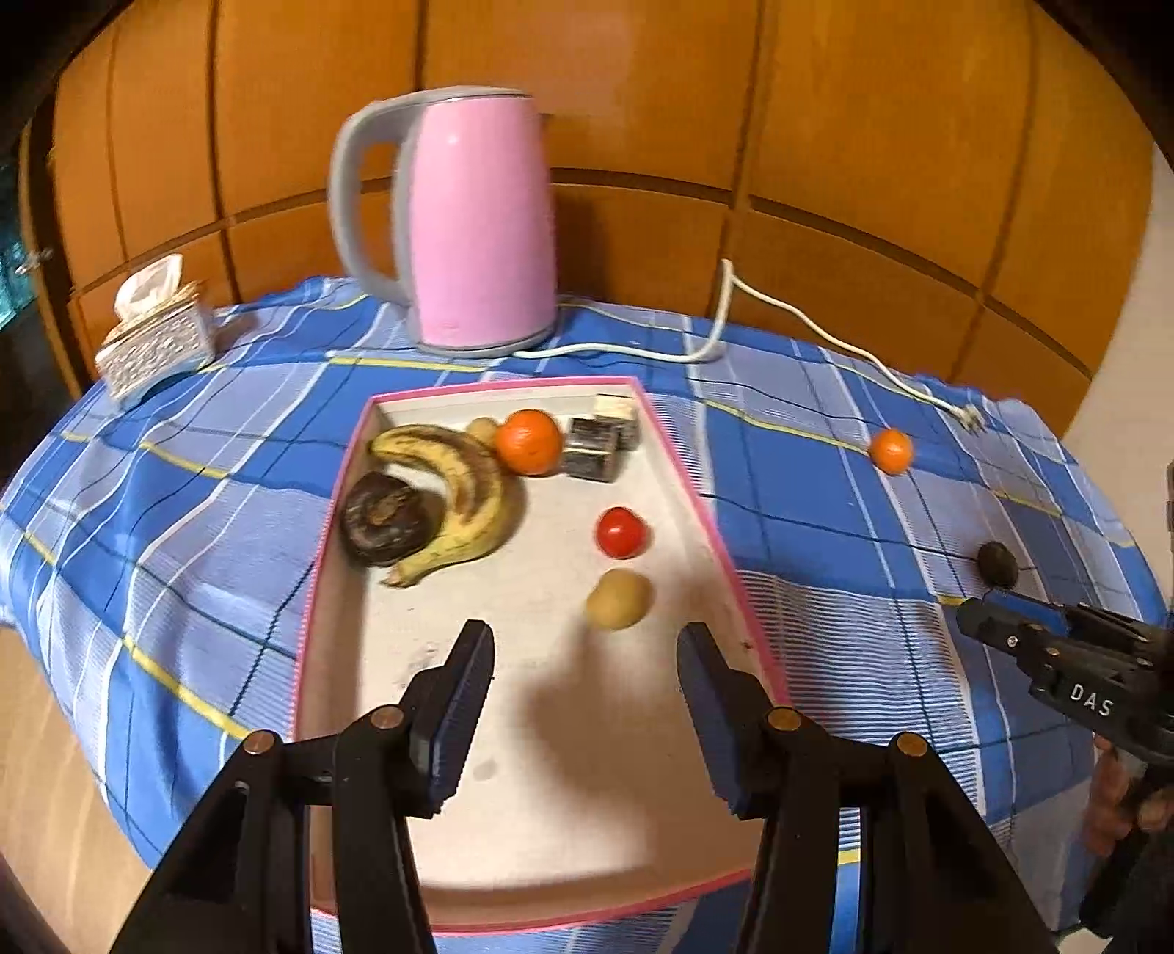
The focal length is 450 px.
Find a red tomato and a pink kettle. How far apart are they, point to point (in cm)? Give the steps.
Red tomato: pixel (621, 534), depth ≈ 21.8 cm
Pink kettle: pixel (470, 190), depth ≈ 26.9 cm
Offset across the image ≈ 27.3 cm
Depth offset = 26.9 - 21.8 = 5.1 cm
Straight-line distance = sqrt(offset across the image^2 + depth offset^2) = sqrt(27.3^2 + 5.1^2) = 27.8 cm
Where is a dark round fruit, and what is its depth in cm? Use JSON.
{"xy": [385, 521], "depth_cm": 20.9}
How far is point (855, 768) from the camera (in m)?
0.06
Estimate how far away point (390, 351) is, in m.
0.38
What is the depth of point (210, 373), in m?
0.38
